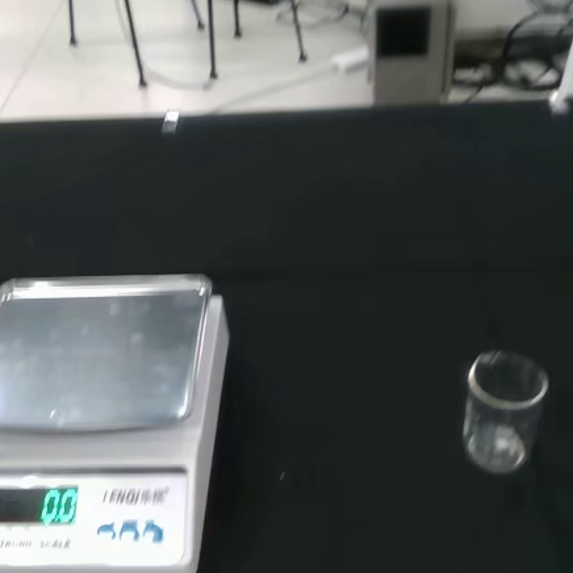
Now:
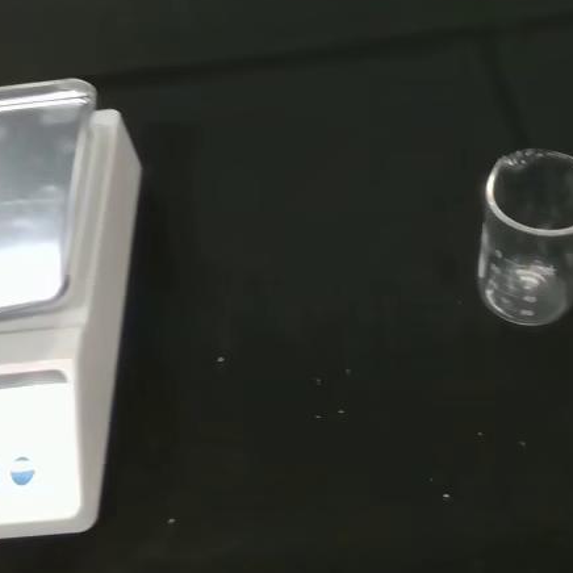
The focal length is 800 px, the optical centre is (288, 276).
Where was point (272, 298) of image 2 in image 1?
[319, 437]
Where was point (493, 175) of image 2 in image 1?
[474, 366]
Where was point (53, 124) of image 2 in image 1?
[182, 304]
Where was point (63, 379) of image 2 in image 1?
[185, 472]
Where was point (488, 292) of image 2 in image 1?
[470, 445]
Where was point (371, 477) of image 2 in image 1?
[383, 563]
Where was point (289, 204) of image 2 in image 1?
[333, 372]
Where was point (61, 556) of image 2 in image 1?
out of view
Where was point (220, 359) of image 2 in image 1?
[282, 474]
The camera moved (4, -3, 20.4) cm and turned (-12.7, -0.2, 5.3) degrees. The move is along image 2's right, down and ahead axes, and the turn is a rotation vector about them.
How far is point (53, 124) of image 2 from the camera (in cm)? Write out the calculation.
Match in image 1: (182, 304)
Lens distortion: small
Without the rotation = (182, 304) rotated by (12.7, 0.2, -5.3) degrees = (178, 135)
Parallax in x = 178 - 53 = 125 px
Pixels from centre = 178 - 288 = -110 px
Depth = (focal length · move right - pixels from centre · move ahead) / parallax = (800 · 4 - (-110) · 20.4) / 125 = (3200 - (-2244)) / 125 = 5444 / 125 = 43.6 cm
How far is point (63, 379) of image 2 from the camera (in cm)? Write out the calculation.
Match in image 1: (185, 472)
Lens distortion: small
Without the rotation = (185, 472) rotated by (12.7, 0.2, -5.3) degrees = (201, 299)
Parallax in x = 201 - 63 = 138 px
Pixels from centre = 201 - 288 = -87 px
Depth = (focal length · move right - pixels from centre · move ahead) / parallax = (800 · 4 - (-87) · 20.4) / 138 = (3200 - (-1774.8)) / 138 = 4974.8 / 138 = 36.0 cm
